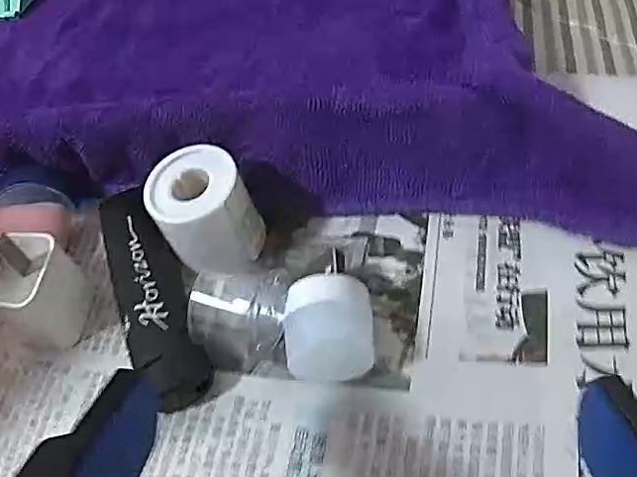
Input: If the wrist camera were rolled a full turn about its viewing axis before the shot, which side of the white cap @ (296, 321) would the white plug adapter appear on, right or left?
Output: left
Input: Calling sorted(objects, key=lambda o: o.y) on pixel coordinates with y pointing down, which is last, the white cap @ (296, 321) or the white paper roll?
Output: the white cap
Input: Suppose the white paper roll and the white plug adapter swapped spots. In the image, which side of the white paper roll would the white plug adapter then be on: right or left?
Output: right
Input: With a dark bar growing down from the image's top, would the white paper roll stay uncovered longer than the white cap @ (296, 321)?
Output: no
